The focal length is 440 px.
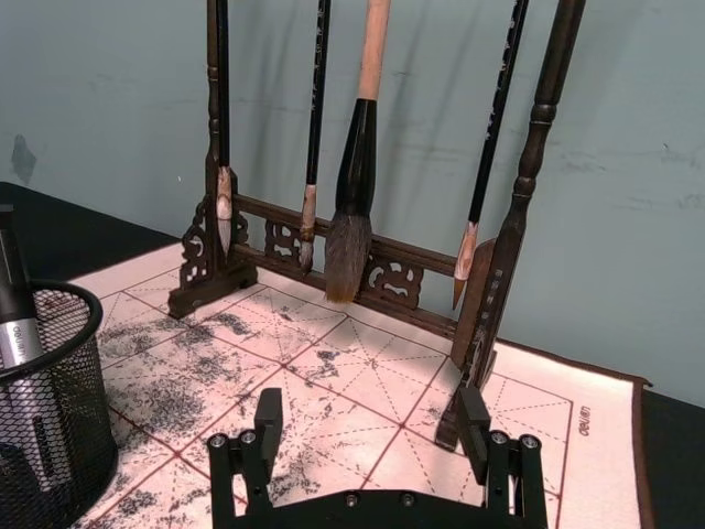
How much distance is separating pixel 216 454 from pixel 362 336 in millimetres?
258

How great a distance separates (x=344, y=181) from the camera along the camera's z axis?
285 mm

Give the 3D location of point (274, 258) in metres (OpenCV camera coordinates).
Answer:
(-0.064, -0.005, 0.371)

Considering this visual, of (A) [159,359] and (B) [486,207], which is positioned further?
(B) [486,207]

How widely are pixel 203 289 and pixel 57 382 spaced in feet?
0.70

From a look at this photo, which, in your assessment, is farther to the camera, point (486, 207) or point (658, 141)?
point (486, 207)

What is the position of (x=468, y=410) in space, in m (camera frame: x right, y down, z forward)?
(0.041, 0.050, 0.149)

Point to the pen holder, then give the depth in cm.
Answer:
(45,419), 18.4 cm

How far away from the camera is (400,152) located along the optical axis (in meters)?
0.40

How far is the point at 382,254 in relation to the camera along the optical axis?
311mm

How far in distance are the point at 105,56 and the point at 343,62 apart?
332mm

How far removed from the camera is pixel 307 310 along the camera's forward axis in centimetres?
41.7

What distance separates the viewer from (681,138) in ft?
1.00

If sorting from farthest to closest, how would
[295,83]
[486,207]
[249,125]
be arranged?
1. [249,125]
2. [295,83]
3. [486,207]

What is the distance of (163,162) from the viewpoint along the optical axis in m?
0.54

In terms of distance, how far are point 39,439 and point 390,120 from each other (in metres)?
0.34

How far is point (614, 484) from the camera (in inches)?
10.18

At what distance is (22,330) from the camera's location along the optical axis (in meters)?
0.21
